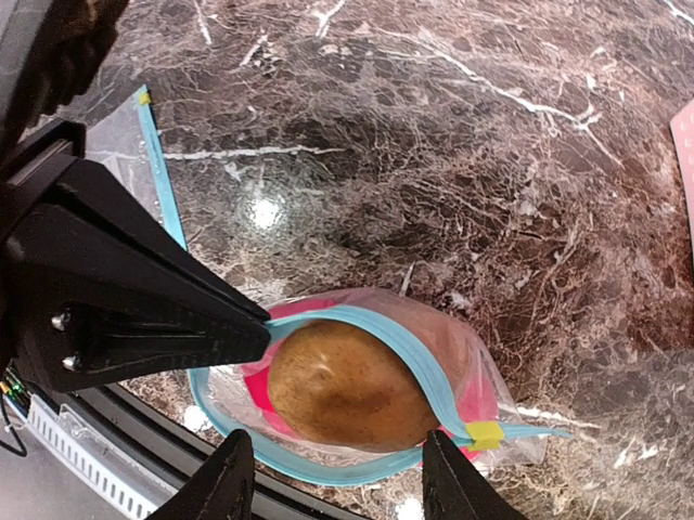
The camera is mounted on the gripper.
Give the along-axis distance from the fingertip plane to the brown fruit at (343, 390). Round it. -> 2 centimeters ahead.
